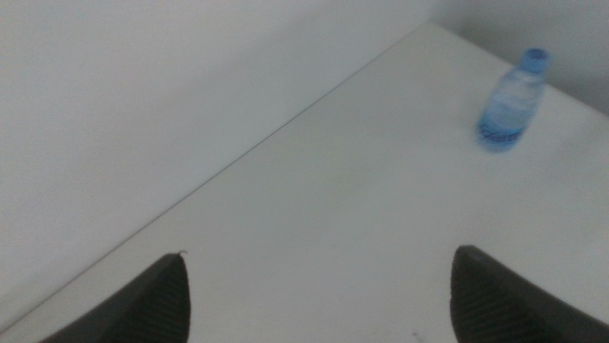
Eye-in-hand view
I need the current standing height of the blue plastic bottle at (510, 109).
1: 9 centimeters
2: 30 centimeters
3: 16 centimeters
3
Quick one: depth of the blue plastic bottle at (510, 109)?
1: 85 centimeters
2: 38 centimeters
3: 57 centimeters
3
